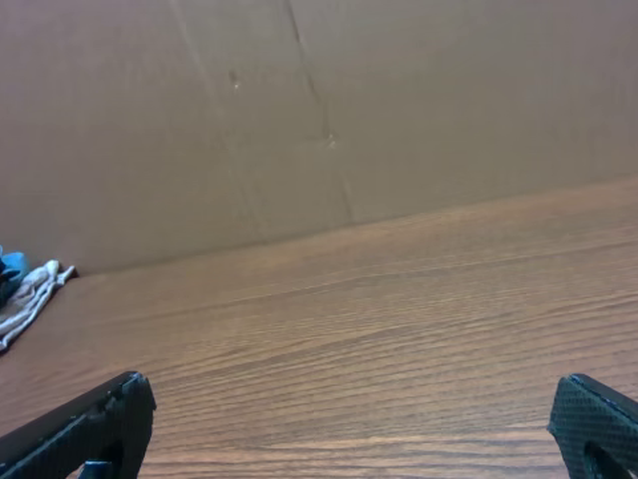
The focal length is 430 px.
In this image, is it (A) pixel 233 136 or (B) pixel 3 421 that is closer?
(B) pixel 3 421

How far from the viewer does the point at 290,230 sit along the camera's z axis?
2.208 feet

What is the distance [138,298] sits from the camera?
0.640m

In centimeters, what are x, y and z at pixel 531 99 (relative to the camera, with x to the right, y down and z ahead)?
(26.6, -17.6, 51.8)

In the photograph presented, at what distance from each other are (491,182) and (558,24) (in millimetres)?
204

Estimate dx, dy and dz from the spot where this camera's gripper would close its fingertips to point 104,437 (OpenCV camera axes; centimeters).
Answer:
(-4.6, 0.1, -1.4)

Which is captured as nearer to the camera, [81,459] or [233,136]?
[81,459]

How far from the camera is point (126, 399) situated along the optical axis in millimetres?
88

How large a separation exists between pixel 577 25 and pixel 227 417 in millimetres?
556

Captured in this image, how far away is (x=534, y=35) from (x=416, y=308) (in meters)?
0.352

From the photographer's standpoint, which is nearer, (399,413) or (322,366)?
(399,413)

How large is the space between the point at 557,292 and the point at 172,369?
38.8 centimetres

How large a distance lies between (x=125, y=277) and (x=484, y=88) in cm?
61.3

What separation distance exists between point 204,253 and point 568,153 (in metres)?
0.563

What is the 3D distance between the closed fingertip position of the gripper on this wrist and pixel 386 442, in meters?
0.233

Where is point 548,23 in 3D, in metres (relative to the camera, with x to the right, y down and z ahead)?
(0.267, -0.251, 0.477)

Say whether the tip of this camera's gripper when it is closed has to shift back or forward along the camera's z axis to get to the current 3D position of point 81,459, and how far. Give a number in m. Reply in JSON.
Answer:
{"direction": "back", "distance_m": 0.019}

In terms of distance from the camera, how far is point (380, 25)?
0.513m

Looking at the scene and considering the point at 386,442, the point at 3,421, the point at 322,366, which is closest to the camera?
the point at 386,442

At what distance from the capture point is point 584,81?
1.633 ft

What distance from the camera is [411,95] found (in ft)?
1.785

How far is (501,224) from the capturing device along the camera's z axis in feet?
1.715

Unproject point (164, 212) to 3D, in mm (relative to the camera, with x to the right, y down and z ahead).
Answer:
(-243, -43, 701)

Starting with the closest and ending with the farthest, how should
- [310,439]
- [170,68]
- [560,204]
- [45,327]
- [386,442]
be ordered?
[386,442], [310,439], [560,204], [170,68], [45,327]

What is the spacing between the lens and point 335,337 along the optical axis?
1.382 ft

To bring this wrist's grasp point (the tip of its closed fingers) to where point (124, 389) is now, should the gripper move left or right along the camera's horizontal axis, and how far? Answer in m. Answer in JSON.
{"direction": "left", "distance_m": 0.045}

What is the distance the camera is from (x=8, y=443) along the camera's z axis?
6.5 centimetres
